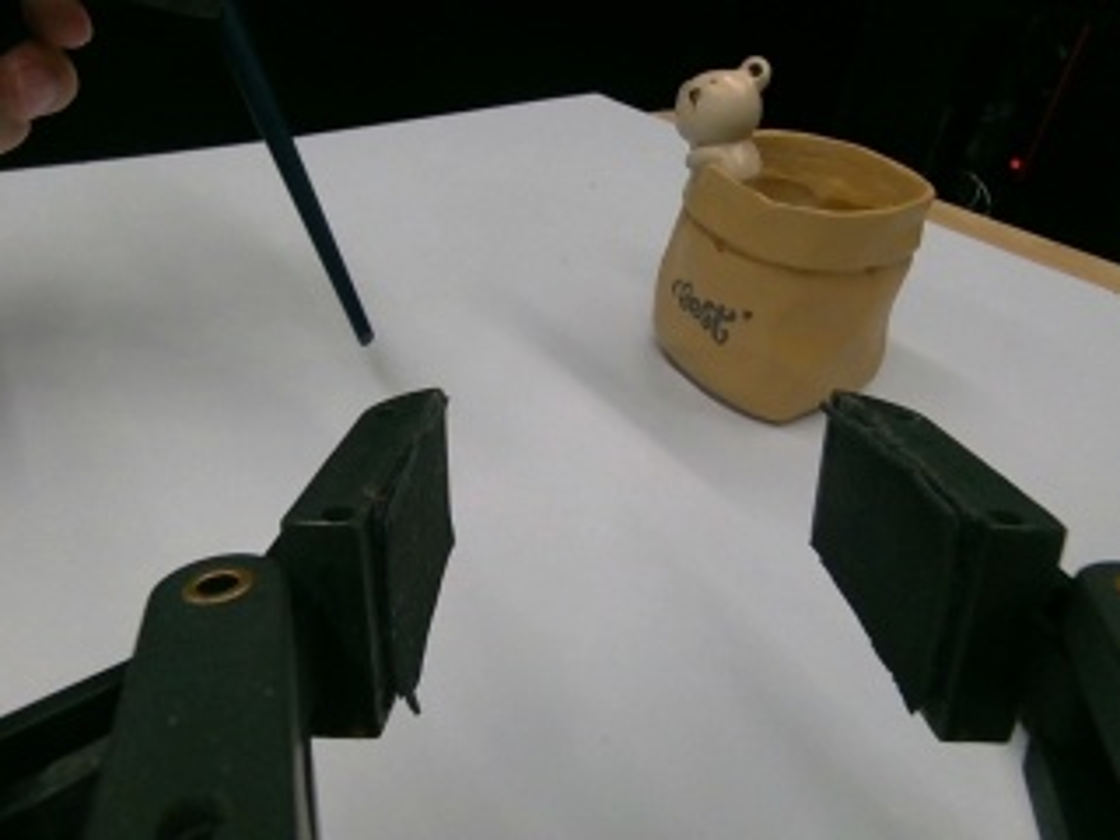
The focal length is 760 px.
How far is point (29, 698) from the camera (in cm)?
16.6
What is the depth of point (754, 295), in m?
0.238
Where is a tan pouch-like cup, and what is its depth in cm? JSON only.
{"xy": [796, 239], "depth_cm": 22.2}
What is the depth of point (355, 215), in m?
0.384
